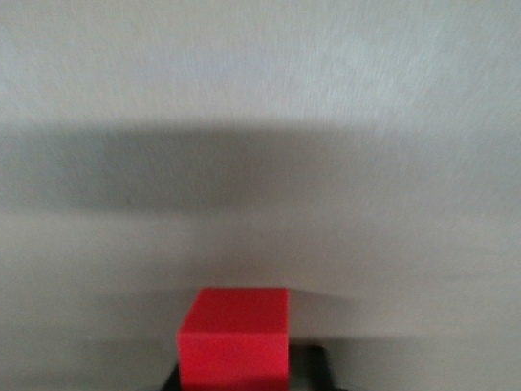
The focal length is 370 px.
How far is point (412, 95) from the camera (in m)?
0.123
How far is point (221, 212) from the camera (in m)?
0.135
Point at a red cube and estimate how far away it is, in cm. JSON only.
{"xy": [234, 330], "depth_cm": 11.5}
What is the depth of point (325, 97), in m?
0.124
